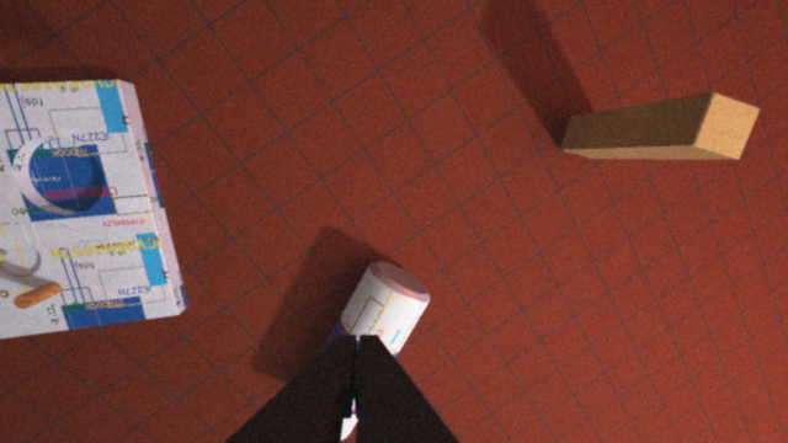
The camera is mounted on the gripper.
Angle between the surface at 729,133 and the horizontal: 0 degrees
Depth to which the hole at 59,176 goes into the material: 11 millimeters
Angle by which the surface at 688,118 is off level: 90 degrees
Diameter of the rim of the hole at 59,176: 50 millimeters
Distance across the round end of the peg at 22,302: 9 millimeters
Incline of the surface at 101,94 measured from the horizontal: 0 degrees
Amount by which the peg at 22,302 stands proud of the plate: 21 millimeters
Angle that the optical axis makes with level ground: 75 degrees
